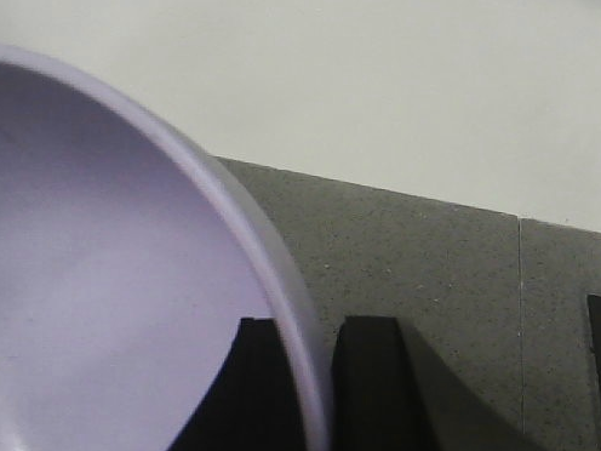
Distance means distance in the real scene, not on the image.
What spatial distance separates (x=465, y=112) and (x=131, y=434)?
520mm

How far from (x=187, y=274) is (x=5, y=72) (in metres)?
0.06

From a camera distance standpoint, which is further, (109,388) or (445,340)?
(445,340)

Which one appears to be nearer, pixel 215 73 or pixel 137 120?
pixel 137 120

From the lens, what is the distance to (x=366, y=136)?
65.3 cm

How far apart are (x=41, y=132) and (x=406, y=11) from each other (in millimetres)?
490

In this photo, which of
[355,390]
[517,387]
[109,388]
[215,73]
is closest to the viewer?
[355,390]

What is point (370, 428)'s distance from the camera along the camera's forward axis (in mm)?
83

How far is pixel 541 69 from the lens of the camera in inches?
21.89

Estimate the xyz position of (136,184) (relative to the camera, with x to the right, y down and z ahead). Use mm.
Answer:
(-37, -9, 139)

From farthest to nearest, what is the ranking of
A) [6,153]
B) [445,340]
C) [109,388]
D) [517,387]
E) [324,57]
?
[324,57] → [445,340] → [517,387] → [109,388] → [6,153]

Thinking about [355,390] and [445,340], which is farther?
[445,340]

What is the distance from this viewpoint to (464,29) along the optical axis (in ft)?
1.82

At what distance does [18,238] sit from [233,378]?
89 mm

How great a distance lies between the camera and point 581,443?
45.0 cm

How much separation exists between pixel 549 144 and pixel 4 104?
0.57 m

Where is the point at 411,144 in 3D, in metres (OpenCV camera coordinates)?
(0.120, -0.087, 0.643)

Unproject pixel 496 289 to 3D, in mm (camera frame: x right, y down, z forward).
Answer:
(187, 61, 571)

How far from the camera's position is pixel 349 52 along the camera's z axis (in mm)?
599

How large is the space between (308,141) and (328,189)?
0.06m

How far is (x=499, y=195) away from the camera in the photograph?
0.65 m

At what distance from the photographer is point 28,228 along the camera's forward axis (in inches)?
6.05

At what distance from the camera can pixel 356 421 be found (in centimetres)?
8.5
